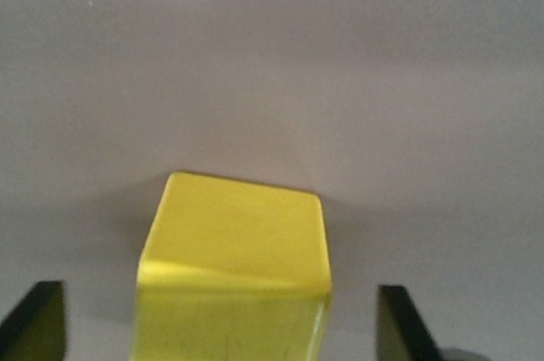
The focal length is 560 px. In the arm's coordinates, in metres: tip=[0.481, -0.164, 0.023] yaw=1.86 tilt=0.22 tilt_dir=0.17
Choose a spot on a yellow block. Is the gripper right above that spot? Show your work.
Yellow block: at (230, 298)
Where the gripper would land: (226, 301)
Error right in the image ≈ 0.002 m
Error up in the image ≈ 0.014 m
Image right, in the arm's axes = (cos(yaw), sin(yaw)) = (cos(1.86), sin(1.86)) = (-0.285, 0.958)
Image up, in the arm's axes = (-sin(yaw), cos(yaw)) = (-0.958, -0.285)
Move = error right × image right + error up × image up = 0.002 × (-0.285, 0.958) + 0.014 × (-0.958, -0.285) = (-0.014, -0.002) m
Goal = tip + move = (0.481, -0.164) + (-0.014, -0.002) = (0.467, -0.166) m
Length of the move = √((-0.014)² + (-0.002)²) = 0.014 m
Lined up (within 0.02 m)? 0.014 < 0.02, so yes
